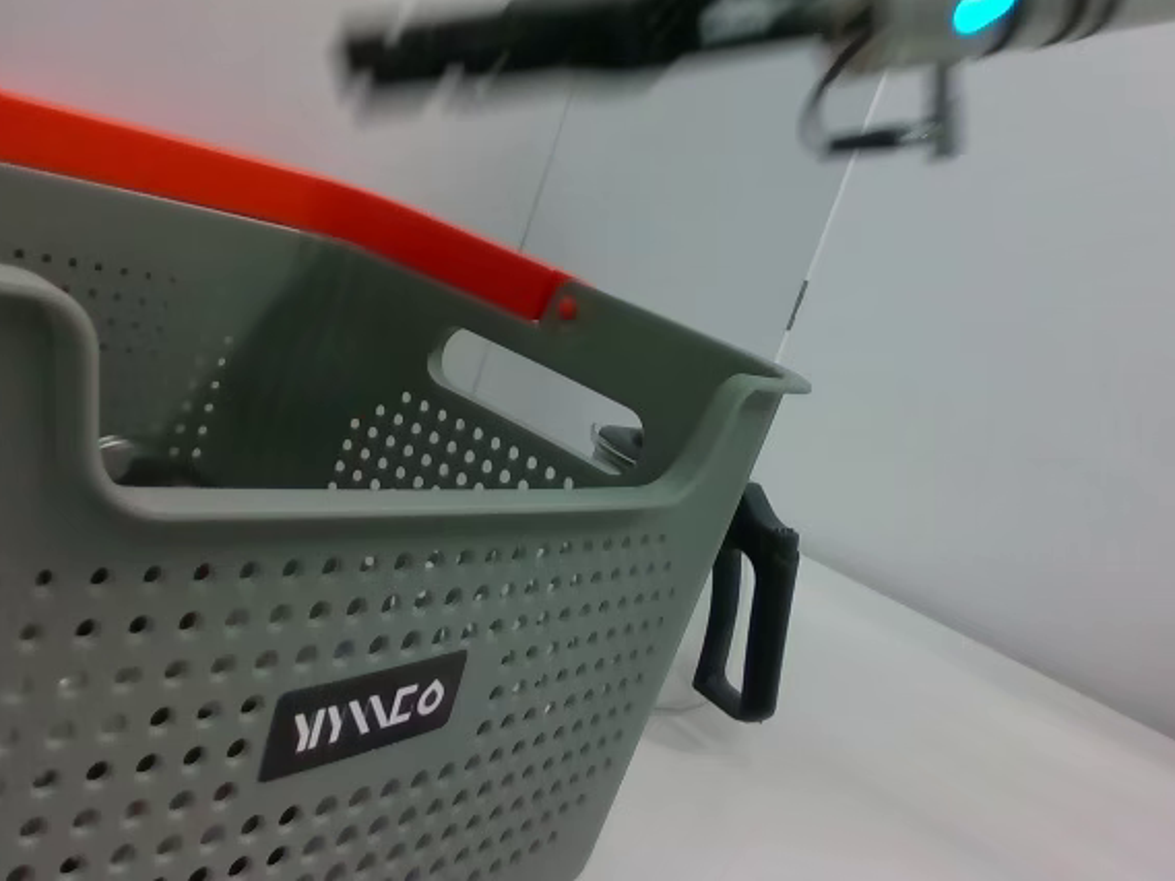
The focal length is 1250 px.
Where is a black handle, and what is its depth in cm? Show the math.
Pixel: (756, 535)
Edge pixels: (731, 717), (765, 495)
Size in pixels = √((765 - 731)² + (717 - 495)²) = 225 px
True size ≈ 10.5 cm
Depth = focal length × true size / size in pixels = 1250 × 10.5 / 225 = 58.3 cm
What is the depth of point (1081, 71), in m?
0.926
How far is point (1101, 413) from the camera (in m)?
0.913
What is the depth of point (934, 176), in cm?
97.9
